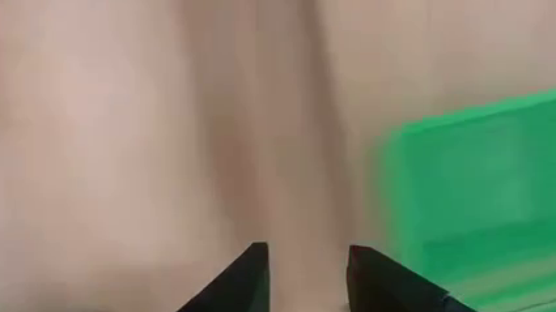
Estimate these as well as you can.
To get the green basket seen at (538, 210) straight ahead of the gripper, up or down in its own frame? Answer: down
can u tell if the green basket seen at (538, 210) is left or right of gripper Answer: right
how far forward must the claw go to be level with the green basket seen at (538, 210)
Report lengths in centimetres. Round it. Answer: 15 centimetres
